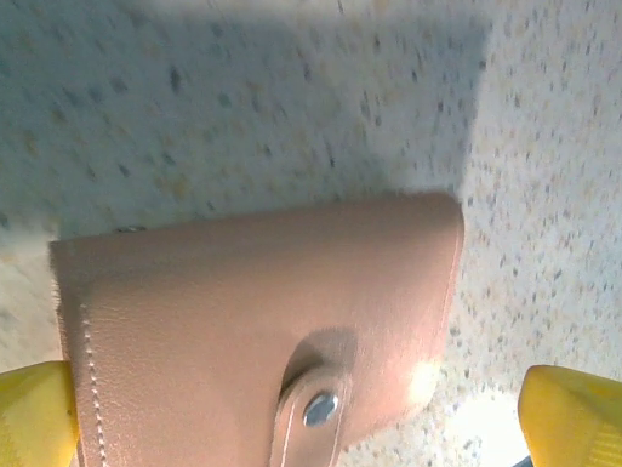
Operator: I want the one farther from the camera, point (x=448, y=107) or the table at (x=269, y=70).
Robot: point (x=448, y=107)
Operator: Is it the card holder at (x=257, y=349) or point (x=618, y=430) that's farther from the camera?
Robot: the card holder at (x=257, y=349)
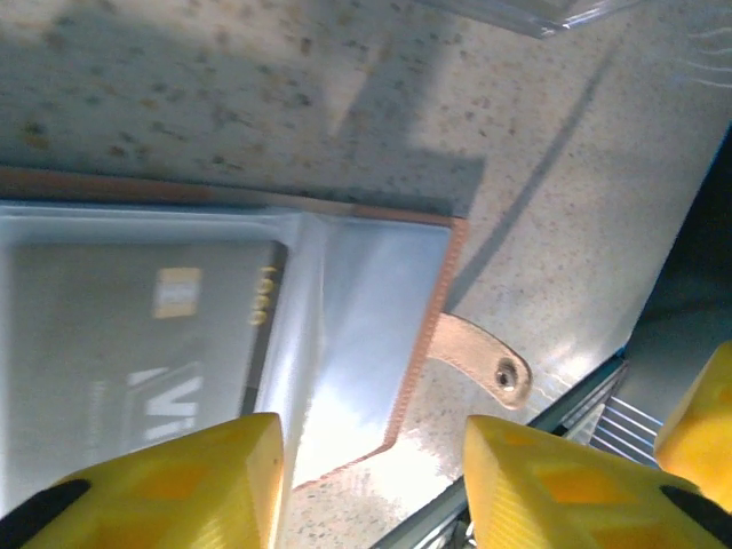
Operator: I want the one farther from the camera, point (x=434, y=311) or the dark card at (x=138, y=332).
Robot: point (x=434, y=311)
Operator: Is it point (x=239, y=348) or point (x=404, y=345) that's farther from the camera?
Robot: point (x=404, y=345)
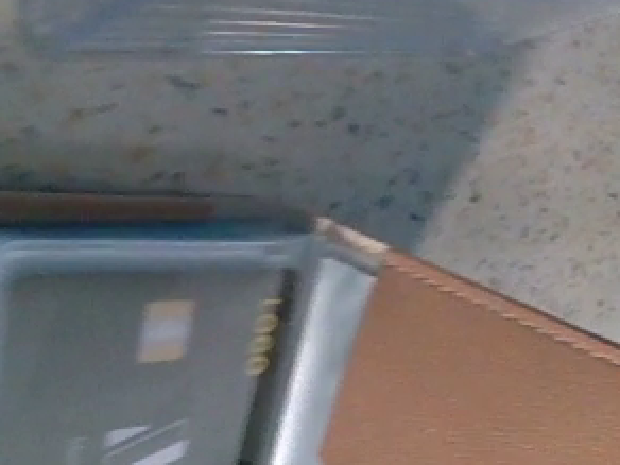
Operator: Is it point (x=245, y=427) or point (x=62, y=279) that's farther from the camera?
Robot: point (x=245, y=427)
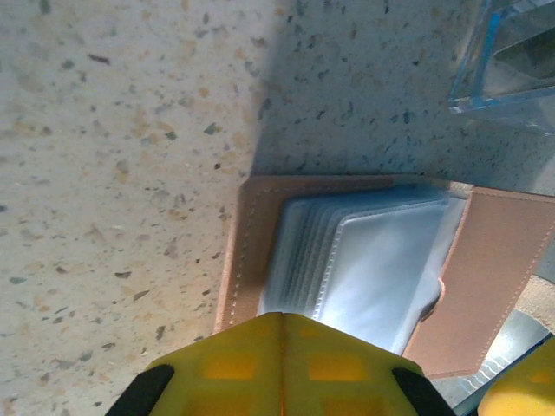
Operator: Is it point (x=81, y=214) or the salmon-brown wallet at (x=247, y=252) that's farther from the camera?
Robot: the salmon-brown wallet at (x=247, y=252)
